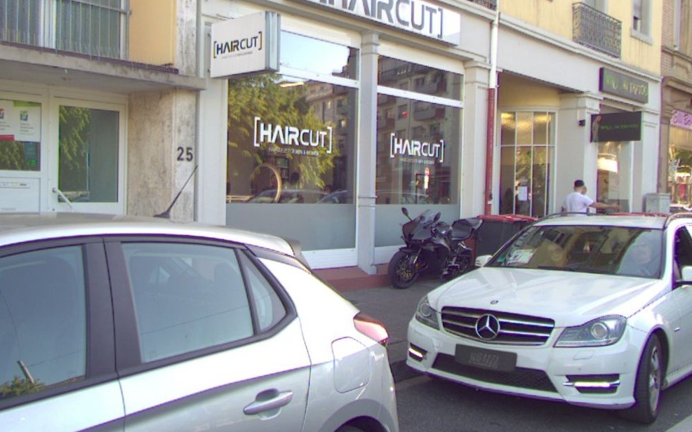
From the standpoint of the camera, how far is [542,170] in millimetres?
18198

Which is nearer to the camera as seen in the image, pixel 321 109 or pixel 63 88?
pixel 63 88

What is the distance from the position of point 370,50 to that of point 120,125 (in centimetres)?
408

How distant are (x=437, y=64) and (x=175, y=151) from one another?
234 inches

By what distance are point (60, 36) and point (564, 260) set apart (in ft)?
18.7

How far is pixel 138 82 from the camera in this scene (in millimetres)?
7335

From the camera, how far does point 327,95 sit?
1035cm

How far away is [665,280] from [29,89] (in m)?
6.09

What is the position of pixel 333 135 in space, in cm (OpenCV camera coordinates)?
(-21, -109, 993)

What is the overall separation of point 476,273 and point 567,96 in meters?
11.4

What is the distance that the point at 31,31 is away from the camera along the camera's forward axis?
22.6ft

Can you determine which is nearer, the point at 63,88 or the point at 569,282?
the point at 569,282

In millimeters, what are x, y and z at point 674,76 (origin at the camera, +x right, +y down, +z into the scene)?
(8328, -3515, 20017)

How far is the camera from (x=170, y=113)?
7497mm

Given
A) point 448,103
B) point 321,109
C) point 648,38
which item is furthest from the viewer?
point 648,38

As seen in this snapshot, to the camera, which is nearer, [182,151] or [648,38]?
[182,151]

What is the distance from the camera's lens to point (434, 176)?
565 inches

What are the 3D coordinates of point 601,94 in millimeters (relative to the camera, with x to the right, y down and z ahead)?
(5475, -2608, 16706)

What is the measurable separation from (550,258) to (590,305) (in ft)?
7.61

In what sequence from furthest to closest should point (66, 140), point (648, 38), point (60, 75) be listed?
1. point (648, 38)
2. point (66, 140)
3. point (60, 75)

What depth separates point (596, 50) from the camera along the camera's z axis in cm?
1613

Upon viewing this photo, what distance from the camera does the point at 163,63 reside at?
7051mm

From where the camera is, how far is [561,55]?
15.2 metres
